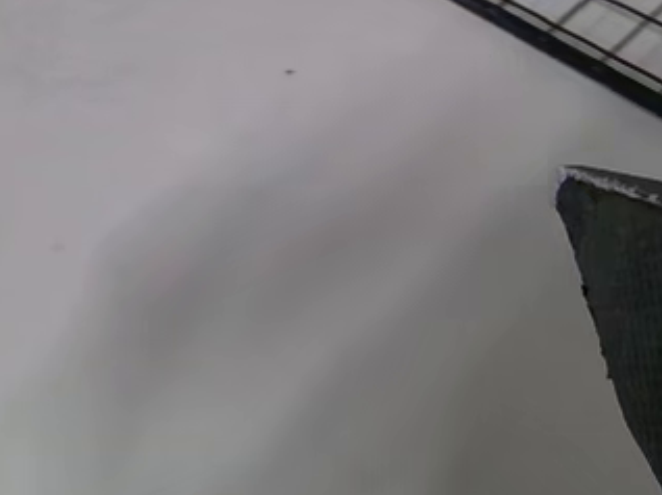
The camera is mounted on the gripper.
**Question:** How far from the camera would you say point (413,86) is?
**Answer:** About 16.4 centimeters.

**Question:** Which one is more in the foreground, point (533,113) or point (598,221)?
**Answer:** Point (598,221) is the nearer one.

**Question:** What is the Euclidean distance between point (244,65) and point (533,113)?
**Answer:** Around 5.9 centimeters.

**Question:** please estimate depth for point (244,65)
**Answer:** Point (244,65) sits about 17.2 centimeters away.

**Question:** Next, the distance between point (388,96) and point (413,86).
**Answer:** ~0.5 centimeters

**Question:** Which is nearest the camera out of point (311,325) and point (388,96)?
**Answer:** Point (311,325) is nearer the lens.

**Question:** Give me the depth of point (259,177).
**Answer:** It's 15.7 centimeters away.

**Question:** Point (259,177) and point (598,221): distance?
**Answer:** Straight line: 7.4 centimeters.

